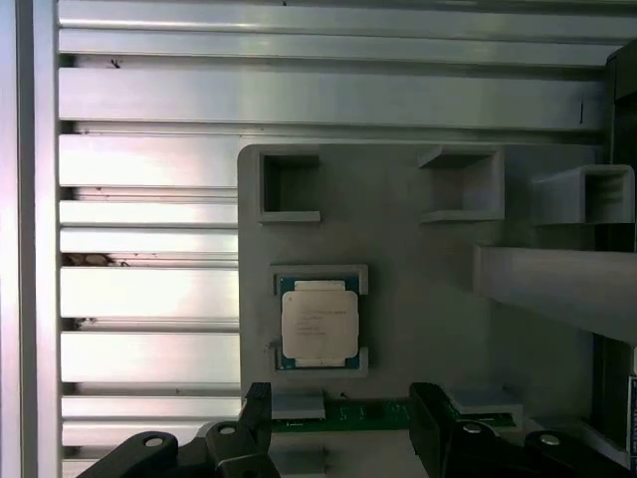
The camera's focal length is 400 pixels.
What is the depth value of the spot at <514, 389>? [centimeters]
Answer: I'd say 24.0 cm.
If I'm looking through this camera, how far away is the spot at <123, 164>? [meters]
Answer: About 0.236 m from the camera.
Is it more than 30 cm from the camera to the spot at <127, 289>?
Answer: no
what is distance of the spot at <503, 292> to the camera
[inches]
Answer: Somewhere near 8.1 in.
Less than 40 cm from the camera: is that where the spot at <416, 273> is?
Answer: yes
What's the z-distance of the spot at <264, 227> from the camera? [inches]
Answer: 9.1 in from the camera.
